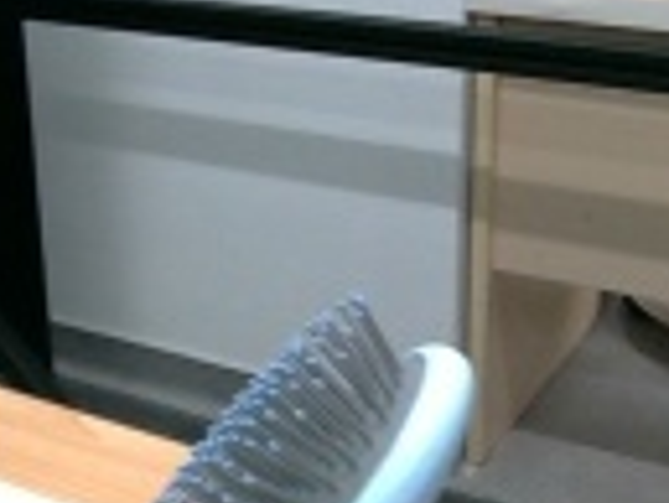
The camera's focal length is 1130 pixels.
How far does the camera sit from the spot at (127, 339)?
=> Roughly 193 centimetres from the viewpoint.
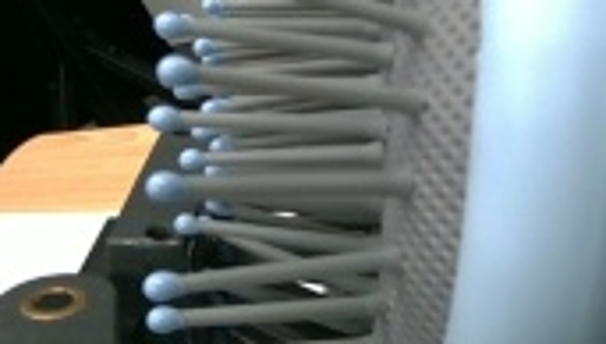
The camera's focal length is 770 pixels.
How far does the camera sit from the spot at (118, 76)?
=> Roughly 153 centimetres from the viewpoint.
